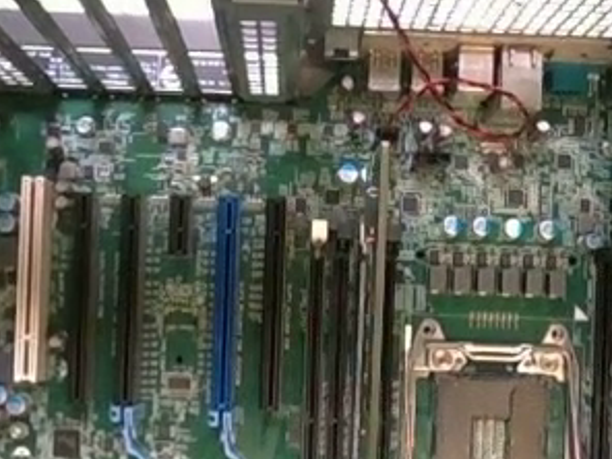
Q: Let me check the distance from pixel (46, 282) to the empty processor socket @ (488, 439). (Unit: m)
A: 0.20
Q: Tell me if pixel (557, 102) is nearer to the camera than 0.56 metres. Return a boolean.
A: true
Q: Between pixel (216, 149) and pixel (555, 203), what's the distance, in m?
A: 0.15
